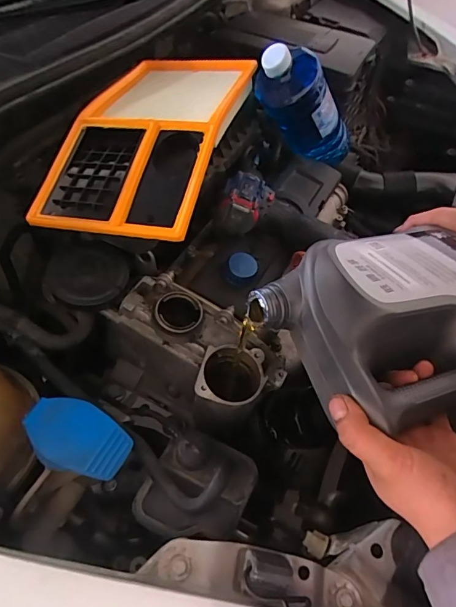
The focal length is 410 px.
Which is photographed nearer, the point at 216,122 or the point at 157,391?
the point at 216,122

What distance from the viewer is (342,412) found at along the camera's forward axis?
11.28 inches

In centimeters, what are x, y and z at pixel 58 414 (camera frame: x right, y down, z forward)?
(-15.4, 10.1, 37.8)

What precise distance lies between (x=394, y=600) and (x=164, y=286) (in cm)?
37.7

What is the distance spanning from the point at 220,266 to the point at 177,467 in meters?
0.259

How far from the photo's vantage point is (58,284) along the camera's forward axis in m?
0.467

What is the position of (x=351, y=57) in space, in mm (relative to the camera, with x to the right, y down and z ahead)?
(256, -511, 848)

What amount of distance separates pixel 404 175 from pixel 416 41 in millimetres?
447

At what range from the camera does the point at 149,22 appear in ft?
2.148

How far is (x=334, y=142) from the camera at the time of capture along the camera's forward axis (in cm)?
71.7

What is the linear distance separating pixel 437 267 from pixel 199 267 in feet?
0.993

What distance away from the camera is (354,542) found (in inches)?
14.82

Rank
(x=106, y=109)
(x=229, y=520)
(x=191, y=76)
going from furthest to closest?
(x=191, y=76), (x=106, y=109), (x=229, y=520)

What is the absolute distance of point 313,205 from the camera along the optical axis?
66.6cm

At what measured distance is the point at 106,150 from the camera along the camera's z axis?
1.671 feet

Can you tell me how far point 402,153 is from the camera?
1.213 meters

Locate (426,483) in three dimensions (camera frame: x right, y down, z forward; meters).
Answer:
(0.125, 0.113, 0.252)

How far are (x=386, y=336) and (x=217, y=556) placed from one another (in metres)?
0.223

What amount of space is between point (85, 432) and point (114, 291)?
0.546 ft

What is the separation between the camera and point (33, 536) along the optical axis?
1.281 ft

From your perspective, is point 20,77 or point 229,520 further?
point 20,77

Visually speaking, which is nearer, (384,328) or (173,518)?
(384,328)

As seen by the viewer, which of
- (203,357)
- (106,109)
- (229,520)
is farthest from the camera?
(106,109)
